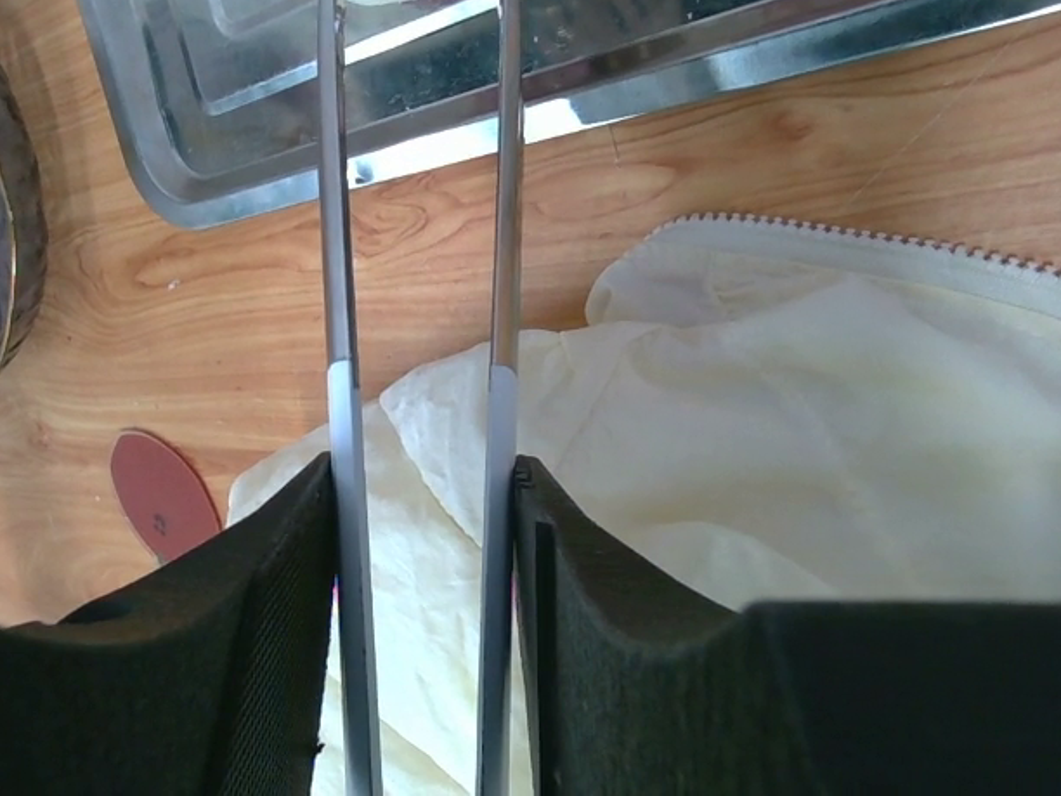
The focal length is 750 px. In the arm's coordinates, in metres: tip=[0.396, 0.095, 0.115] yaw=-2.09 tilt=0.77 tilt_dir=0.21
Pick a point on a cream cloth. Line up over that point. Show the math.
Cream cloth: at (833, 413)
Spot straight below the gripper: (494, 432)
Offset right in the picture ≈ 0.064 m
Offset up in the picture ≈ 0.003 m
Picture right, in the arm's axes = (cos(yaw), sin(yaw)) = (cos(-2.09), sin(-2.09)) = (-0.496, -0.868)
Picture up, in the arm's axes = (-sin(yaw), cos(yaw)) = (0.868, -0.496)
Move = offset right × picture right + offset up × picture up = 0.064 × (-0.496, -0.868) + 0.003 × (0.868, -0.496) = (-0.029, -0.057) m
Goal = tip + move = (0.396, 0.095) + (-0.029, -0.057) = (0.367, 0.038) m
Distance to move = √((-0.029)² + (-0.057)²) = 0.064 m
Already lined up (within 0.02 m)? 0.064 ≥ 0.02, so no
